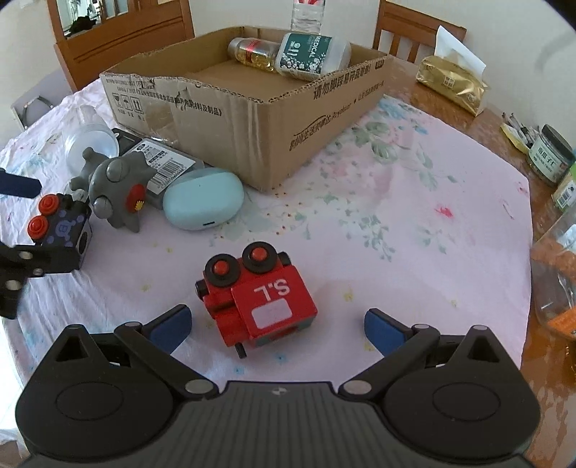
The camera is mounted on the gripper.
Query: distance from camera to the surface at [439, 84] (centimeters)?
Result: The depth is 34.4 cm.
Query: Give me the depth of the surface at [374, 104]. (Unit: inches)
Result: About 11.2 in from the camera.
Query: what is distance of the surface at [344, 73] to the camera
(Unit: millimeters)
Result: I'd estimate 178 mm.
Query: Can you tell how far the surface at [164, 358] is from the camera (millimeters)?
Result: 68 mm from the camera.
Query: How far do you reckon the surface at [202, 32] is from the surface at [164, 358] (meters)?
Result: That's roughly 2.043 m.
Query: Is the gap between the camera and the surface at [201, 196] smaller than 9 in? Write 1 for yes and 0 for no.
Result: 1
